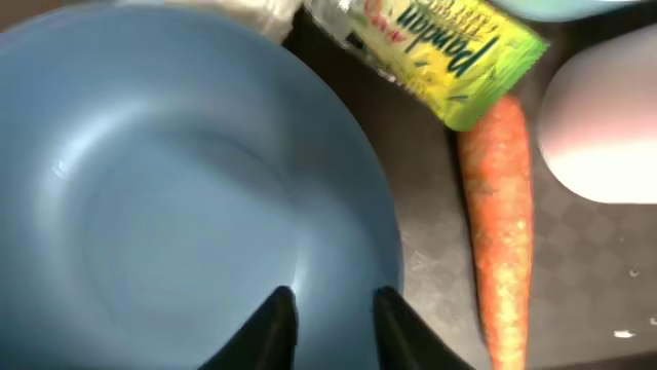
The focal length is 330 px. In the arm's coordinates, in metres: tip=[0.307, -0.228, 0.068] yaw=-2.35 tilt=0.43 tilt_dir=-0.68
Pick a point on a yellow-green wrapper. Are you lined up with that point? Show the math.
Yellow-green wrapper: pixel (441, 46)
Where the gripper would land: (335, 253)
Offset right in the image ≈ 0.047 m
Offset up in the image ≈ 0.094 m
Image right, in the arm's axes = (cos(yaw), sin(yaw)) = (cos(-2.35), sin(-2.35)) = (-0.703, -0.711)
Image up, in the arm's axes = (-sin(yaw), cos(yaw)) = (0.711, -0.703)
Move = offset right · image right + offset up · image up = 0.047 · (-0.703, -0.711) + 0.094 · (0.711, -0.703) = (0.034, -0.099) m
Target = tip + move = (0.307, -0.228) + (0.034, -0.099) = (0.341, -0.327) m
Distance to move = √(0.034² + (-0.099)²) = 0.105 m
Lined up (within 0.02 m)? 0.105 ≥ 0.02, so no
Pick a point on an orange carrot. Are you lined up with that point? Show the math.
Orange carrot: pixel (498, 226)
Where the gripper would land: (335, 253)
Offset right in the image ≈ 0.069 m
Offset up in the image ≈ 0.015 m
Image right, in the arm's axes = (cos(yaw), sin(yaw)) = (cos(-2.35), sin(-2.35)) = (-0.703, -0.711)
Image up, in the arm's axes = (-sin(yaw), cos(yaw)) = (0.711, -0.703)
Move = offset right · image right + offset up · image up = 0.069 · (-0.703, -0.711) + 0.015 · (0.711, -0.703) = (-0.038, -0.060) m
Target = tip + move = (0.307, -0.228) + (-0.038, -0.060) = (0.269, -0.288) m
Distance to move = √((-0.038)² + (-0.060)²) = 0.071 m
Lined up (within 0.02 m)? 0.071 ≥ 0.02, so no
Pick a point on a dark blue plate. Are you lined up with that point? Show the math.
Dark blue plate: pixel (176, 195)
Where the gripper would land: (335, 253)
Offset right in the image ≈ -0.083 m
Offset up in the image ≈ 0.025 m
Image right, in the arm's axes = (cos(yaw), sin(yaw)) = (cos(-2.35), sin(-2.35)) = (-0.703, -0.711)
Image up, in the arm's axes = (-sin(yaw), cos(yaw)) = (0.711, -0.703)
Move = offset right · image right + offset up · image up = -0.083 · (-0.703, -0.711) + 0.025 · (0.711, -0.703) = (0.076, 0.041) m
Target = tip + move = (0.307, -0.228) + (0.076, 0.041) = (0.383, -0.187) m
Distance to move = √(0.076² + 0.041²) = 0.086 m
Lined up (within 0.02 m)? 0.086 ≥ 0.02, so no
